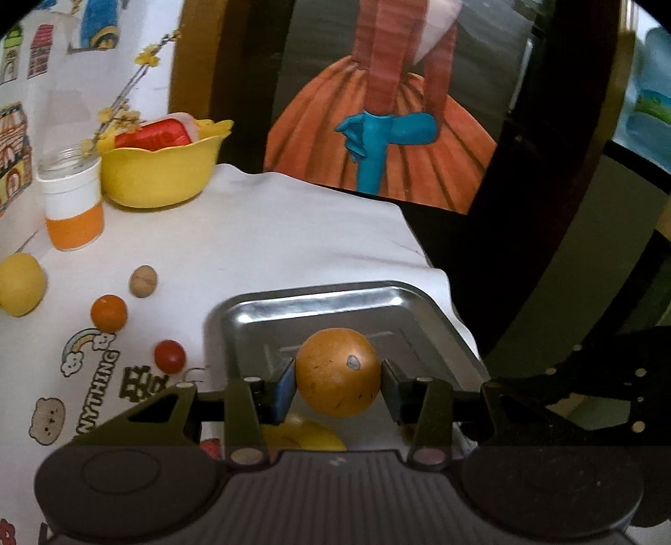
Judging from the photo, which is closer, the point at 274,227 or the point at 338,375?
the point at 338,375

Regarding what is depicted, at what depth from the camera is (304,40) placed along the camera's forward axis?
1.756 feet

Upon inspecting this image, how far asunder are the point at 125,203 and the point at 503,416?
440 mm

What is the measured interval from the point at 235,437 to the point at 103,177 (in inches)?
15.80

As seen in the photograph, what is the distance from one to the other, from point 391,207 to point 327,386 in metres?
0.44

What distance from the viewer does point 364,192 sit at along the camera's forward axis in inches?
31.79

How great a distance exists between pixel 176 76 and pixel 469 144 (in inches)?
28.64

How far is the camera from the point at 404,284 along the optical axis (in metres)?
0.31

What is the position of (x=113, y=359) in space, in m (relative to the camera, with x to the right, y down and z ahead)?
(-0.172, 0.053, 0.189)

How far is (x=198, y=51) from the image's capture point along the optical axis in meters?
0.37

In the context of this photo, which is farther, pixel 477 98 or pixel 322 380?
pixel 477 98

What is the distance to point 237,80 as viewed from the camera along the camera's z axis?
57.0 cm

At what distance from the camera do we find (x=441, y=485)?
0.05m

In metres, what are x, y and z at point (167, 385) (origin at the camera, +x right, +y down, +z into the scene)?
(-0.121, 0.068, 0.189)

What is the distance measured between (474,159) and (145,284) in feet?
2.78

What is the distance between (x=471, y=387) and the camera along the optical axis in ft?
0.76

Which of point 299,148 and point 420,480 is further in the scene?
point 299,148

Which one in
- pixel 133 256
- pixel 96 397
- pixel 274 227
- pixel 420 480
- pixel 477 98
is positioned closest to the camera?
pixel 420 480

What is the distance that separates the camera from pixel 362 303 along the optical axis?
0.29m

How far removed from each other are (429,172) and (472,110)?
22.1 centimetres

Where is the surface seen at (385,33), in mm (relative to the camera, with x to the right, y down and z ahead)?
(110, -599, 536)

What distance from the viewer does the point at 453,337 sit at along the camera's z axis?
0.27 meters

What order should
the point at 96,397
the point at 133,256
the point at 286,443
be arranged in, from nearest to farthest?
the point at 286,443 → the point at 96,397 → the point at 133,256
